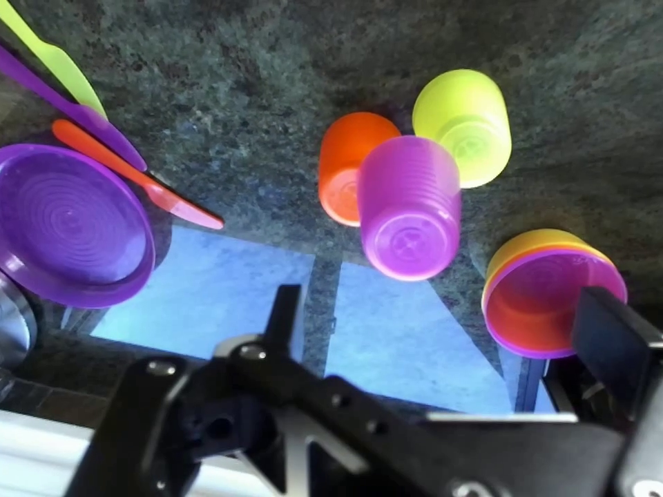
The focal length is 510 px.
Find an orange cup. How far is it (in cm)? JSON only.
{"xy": [344, 159], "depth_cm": 37.3}
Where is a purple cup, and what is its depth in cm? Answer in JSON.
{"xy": [409, 200], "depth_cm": 28.7}
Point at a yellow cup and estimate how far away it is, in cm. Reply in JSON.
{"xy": [459, 111], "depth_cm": 35.0}
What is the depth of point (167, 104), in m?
0.44
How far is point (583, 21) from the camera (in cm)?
37.8
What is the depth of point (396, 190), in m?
0.29
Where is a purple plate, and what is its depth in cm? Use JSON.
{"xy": [61, 225], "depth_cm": 51.4}
